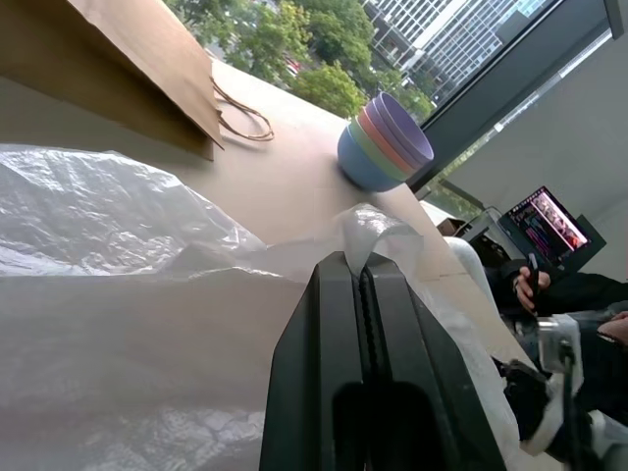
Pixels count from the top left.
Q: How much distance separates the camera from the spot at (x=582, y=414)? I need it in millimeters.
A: 304 millimeters.
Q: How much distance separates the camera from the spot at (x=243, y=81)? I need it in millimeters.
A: 570 millimeters.
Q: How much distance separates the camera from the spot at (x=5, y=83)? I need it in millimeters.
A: 241 millimeters.
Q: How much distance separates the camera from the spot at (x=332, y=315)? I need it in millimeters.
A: 69 millimeters.
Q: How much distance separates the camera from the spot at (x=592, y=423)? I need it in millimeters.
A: 304 millimeters.
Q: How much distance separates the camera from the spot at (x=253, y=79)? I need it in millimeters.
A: 602 millimeters.
